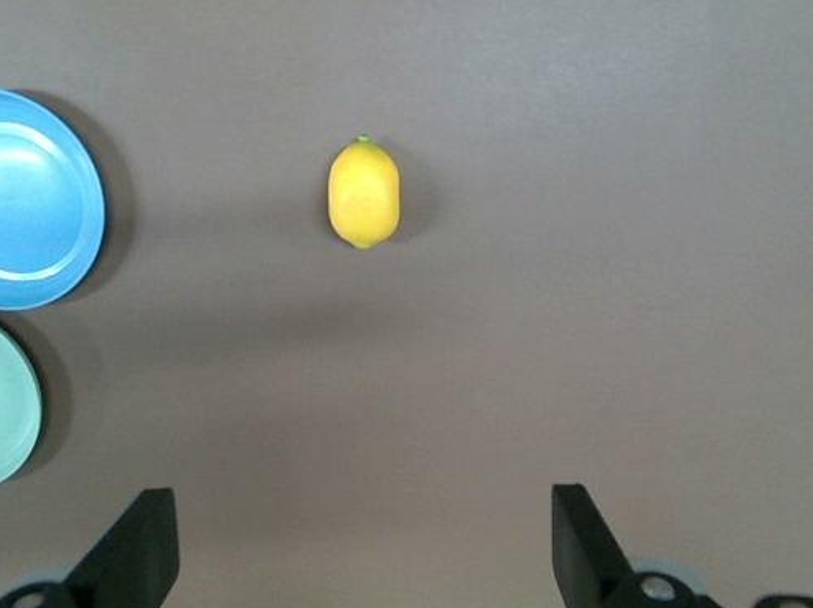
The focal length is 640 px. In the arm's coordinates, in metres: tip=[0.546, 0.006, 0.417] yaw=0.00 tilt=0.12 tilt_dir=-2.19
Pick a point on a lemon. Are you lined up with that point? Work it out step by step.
Lemon: pixel (365, 178)
Going straight down, the gripper lands at: (423, 230)
Error right in the picture ≈ -0.044 m
Error up in the picture ≈ 0.052 m
Picture right, in the arm's axes = (cos(yaw), sin(yaw)) = (cos(0.00), sin(0.00)) = (1.000, 0.000)
Picture up, in the arm's axes = (-sin(yaw), cos(yaw)) = (0.000, 1.000)
Move = error right × picture right + error up × picture up = -0.044 × (1.000, 0.000) + 0.052 × (0.000, 1.000) = (-0.044, 0.052) m
Target = tip + move = (0.546, 0.006) + (-0.044, 0.052) = (0.502, 0.058) m
Length of the move = √((-0.044)² + 0.052²) = 0.068 m
Lined up (within 0.02 m)? 0.068 ≥ 0.02, so no
